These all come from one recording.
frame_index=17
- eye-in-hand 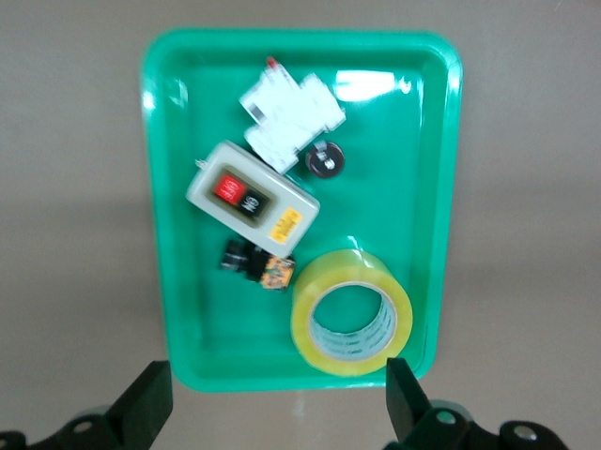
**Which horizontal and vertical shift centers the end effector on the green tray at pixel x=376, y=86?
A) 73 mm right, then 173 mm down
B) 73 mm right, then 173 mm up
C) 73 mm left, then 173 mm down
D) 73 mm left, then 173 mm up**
B

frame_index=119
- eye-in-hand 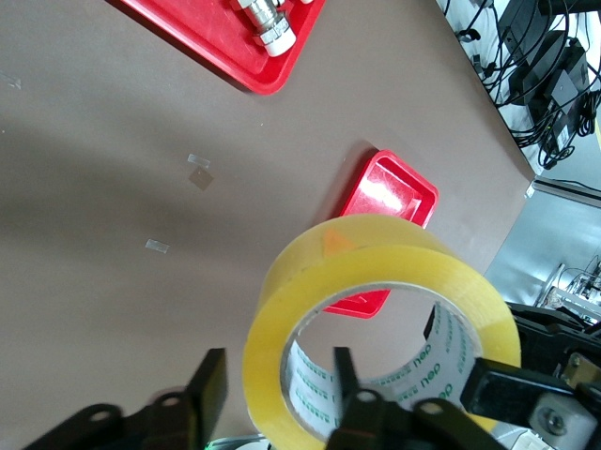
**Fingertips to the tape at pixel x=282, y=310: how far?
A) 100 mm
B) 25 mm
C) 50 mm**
B

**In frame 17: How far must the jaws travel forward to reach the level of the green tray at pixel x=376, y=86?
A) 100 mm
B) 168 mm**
B

